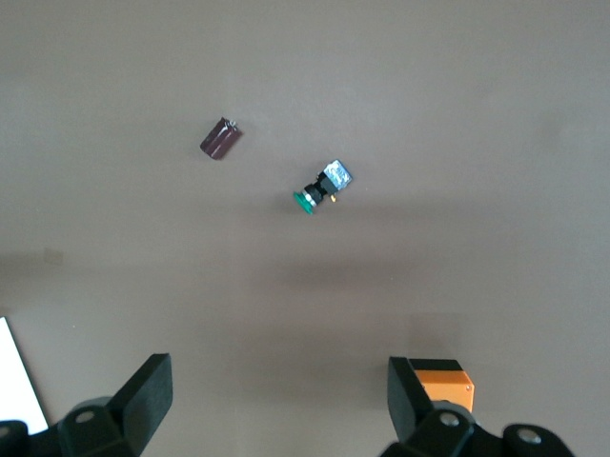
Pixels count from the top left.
If I'm looking through this camera, how far away is the spot at pixel [254, 256] in inches? Round it. Number only. Answer: 21
Estimate the true distance between the green-capped button at [320, 188] and the spot at pixel [254, 256]. [inches] Round it. Number only. Answer: 6
camera to the spot at pixel [159, 284] distance pls
[inches] Round it. Number only. Answer: 22
